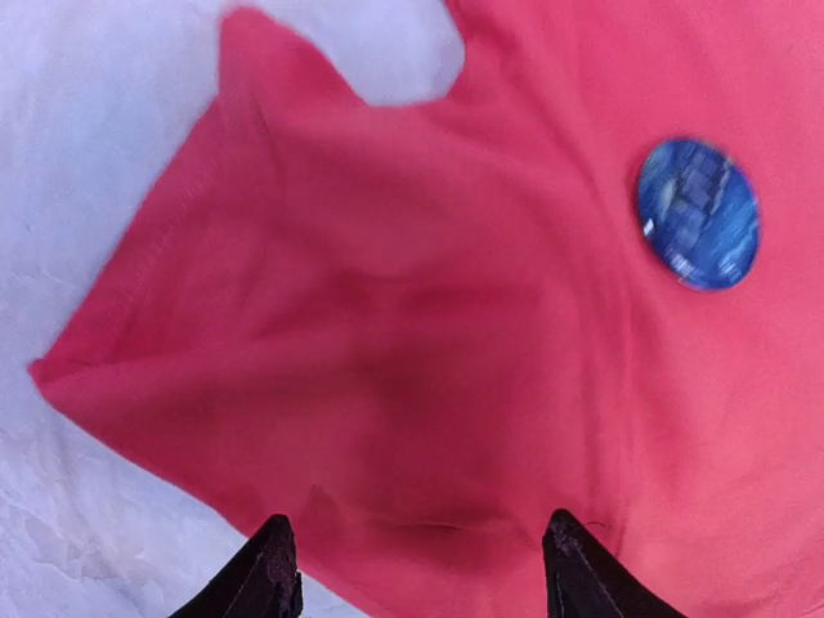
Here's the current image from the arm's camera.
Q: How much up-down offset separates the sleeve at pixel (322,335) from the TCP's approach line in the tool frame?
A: 3.0cm up
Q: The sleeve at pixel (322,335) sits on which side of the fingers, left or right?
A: left
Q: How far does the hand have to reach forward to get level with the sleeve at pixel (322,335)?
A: around 4.0cm
